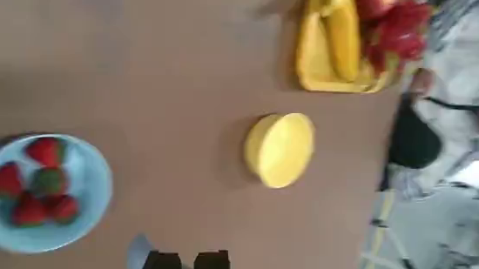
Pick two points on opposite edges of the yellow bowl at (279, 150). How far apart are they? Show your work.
Actual size ≈ 11.8 cm
Opposite edges: (279, 113), (279, 188)
Apparent size = 188 − 113 = 75 px
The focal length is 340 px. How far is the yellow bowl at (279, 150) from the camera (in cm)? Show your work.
Distance from the camera = focal length × actual size / apparent size = 340 × 11.8 / 75 = 53.5 cm
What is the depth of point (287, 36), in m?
0.51
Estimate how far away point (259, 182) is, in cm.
57.1
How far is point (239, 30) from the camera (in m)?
0.45
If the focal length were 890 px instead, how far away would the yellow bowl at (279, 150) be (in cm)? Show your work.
Distance from the camera = focal length × actual size / apparent size = 890 × 11.8 / 75 = 140.0 cm
